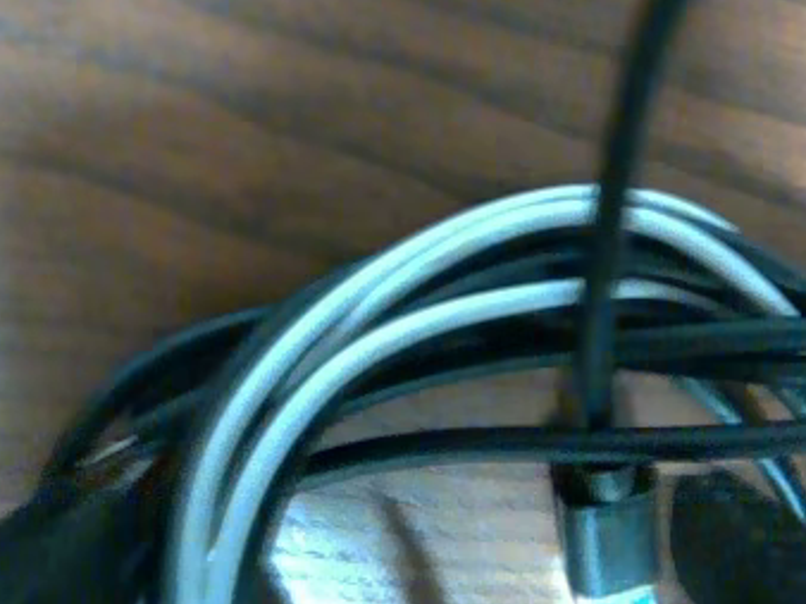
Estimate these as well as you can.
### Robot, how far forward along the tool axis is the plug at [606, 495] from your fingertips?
About 0.3 inches.

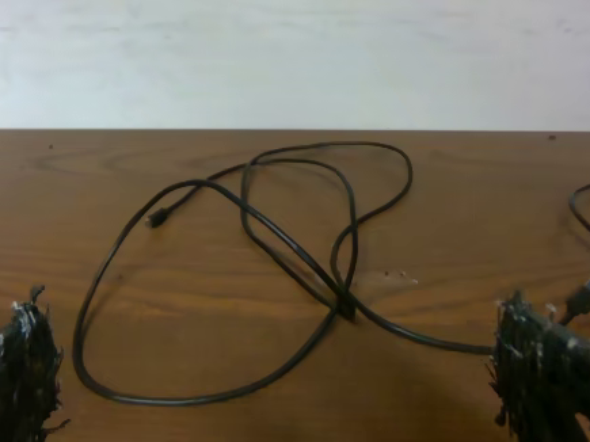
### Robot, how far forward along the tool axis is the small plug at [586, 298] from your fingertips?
About 7.1 inches.

